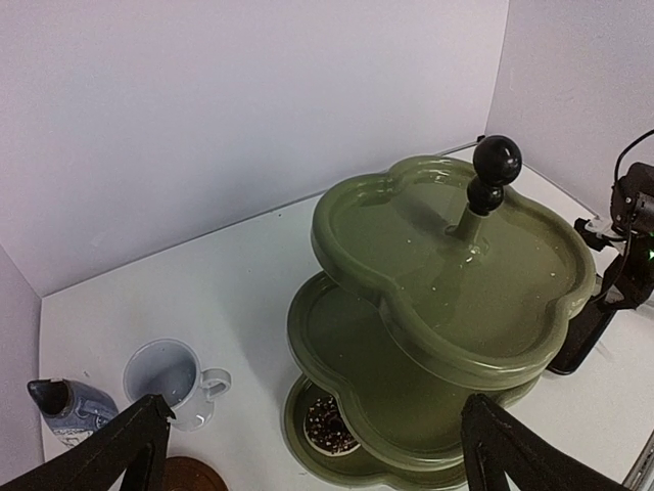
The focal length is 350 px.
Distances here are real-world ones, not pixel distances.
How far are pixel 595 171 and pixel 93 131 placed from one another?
3.265 ft

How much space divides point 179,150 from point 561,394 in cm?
66.4

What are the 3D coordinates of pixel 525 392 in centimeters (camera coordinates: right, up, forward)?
(17.8, -13.0, 24.1)

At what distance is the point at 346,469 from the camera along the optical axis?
31.4 cm

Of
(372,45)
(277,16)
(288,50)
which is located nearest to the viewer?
(277,16)

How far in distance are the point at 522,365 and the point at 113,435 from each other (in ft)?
0.556

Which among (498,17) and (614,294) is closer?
(614,294)

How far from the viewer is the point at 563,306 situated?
169 mm

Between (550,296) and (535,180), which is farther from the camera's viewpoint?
(535,180)

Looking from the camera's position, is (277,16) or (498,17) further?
(498,17)

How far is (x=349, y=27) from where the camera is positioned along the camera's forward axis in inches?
20.20

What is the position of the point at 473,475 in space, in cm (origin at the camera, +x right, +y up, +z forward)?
(4.6, -6.9, 7.9)

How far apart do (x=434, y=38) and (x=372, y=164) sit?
1.005 feet

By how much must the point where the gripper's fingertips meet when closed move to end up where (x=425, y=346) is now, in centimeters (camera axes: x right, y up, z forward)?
(5.1, 0.3, 6.1)

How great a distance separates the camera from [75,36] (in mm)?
324

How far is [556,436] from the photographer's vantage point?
0.317 m

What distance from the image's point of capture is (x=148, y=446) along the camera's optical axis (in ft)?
0.258

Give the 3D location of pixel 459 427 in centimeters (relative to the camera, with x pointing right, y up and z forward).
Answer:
(11.2, -14.7, 23.2)

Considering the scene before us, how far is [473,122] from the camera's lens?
0.831 meters

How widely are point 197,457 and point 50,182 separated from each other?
1.442 ft

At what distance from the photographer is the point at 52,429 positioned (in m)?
0.278

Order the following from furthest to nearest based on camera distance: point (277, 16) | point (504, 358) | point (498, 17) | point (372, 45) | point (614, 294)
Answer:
point (498, 17)
point (372, 45)
point (277, 16)
point (614, 294)
point (504, 358)

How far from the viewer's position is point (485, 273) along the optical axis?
0.204m

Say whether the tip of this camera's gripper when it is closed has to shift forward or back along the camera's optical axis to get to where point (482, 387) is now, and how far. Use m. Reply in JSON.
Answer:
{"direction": "forward", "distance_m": 0.054}

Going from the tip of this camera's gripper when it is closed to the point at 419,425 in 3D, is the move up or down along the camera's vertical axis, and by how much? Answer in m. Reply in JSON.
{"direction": "down", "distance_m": 0.090}

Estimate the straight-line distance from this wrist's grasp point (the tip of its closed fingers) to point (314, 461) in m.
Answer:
0.289

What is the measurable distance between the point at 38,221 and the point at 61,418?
0.325 metres
